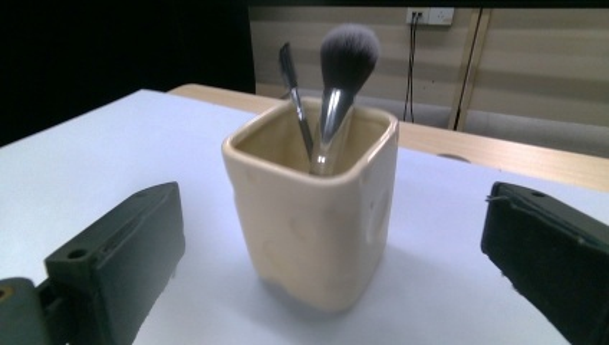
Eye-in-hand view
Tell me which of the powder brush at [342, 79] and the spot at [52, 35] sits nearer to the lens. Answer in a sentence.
The powder brush at [342, 79] is closer.
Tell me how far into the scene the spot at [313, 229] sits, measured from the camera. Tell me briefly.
15.2 centimetres or so.
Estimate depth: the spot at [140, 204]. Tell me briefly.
7.3 centimetres, roughly.
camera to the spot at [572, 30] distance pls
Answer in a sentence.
I'd say 101.9 centimetres.
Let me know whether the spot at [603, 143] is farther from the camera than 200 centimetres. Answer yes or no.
no
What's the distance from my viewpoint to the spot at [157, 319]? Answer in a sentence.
Its depth is about 20.6 centimetres.
